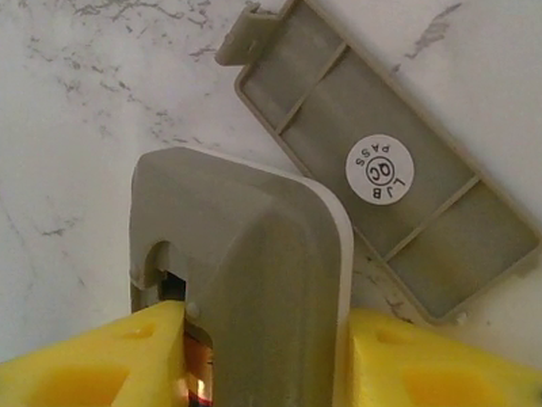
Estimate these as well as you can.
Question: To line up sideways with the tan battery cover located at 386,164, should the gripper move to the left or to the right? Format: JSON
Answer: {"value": "right"}

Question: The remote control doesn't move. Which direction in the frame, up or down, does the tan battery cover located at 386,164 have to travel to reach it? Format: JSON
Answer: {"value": "down"}

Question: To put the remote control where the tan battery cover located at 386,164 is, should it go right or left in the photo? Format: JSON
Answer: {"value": "right"}

